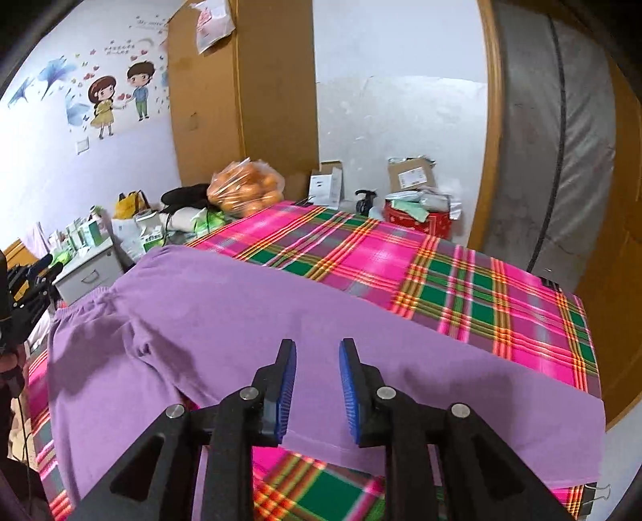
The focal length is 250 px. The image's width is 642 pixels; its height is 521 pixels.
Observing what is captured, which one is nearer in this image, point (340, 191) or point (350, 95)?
point (350, 95)

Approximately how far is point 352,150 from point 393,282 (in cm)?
117.5

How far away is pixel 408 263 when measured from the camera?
1.225 ft

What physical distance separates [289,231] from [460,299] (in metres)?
0.336

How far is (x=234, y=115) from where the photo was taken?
864 millimetres

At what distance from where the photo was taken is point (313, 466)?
0.152 metres

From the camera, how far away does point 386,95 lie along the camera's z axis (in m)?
0.940

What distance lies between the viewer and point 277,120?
3.376ft

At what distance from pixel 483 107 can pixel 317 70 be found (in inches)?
36.94

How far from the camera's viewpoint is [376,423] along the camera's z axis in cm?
6.7

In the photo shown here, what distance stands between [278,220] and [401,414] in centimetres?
51.9

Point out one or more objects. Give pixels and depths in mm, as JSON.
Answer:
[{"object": "plaid-covered table", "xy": [441, 281], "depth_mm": 335}]

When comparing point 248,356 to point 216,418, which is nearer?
point 216,418

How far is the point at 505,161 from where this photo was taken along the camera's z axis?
36.12 inches

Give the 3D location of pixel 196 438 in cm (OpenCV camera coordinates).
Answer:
(-4.1, 5.2, 6.2)

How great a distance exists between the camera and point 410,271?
1.173 ft

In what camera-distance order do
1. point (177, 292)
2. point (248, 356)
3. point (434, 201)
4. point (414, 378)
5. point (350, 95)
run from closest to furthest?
1. point (414, 378)
2. point (248, 356)
3. point (177, 292)
4. point (434, 201)
5. point (350, 95)

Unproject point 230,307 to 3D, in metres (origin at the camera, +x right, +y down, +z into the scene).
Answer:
(-0.106, 0.031, 0.283)
